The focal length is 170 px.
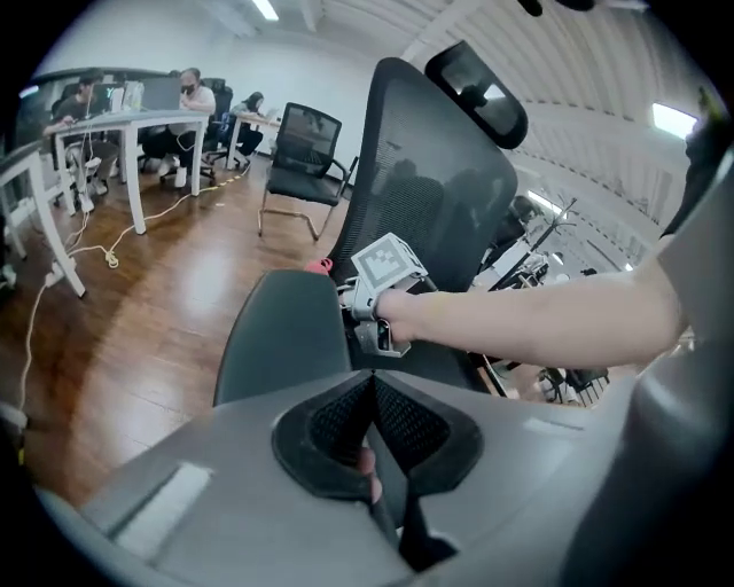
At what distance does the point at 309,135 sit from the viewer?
3.144 ft

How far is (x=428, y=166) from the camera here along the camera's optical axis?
25.6 centimetres

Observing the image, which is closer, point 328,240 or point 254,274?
point 254,274

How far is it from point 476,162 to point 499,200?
0.412 ft

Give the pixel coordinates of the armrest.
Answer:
(282, 333)

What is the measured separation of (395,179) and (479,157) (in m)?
0.207

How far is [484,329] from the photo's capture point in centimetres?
16.3

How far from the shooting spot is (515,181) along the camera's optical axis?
12.50 inches

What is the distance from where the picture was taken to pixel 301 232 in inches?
51.17

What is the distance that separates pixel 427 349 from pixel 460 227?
30.4 centimetres

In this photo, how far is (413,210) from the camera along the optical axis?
290 millimetres

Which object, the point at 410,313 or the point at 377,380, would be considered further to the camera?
the point at 410,313

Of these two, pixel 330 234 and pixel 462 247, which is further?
pixel 330 234

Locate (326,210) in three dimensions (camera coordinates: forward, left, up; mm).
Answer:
(1743, 446, 861)

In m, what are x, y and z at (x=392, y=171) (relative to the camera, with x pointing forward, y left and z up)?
(0.251, -0.041, 0.195)

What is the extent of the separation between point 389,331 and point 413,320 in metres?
0.039

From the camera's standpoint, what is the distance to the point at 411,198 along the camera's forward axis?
0.914 feet

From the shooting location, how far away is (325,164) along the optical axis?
3.739 feet
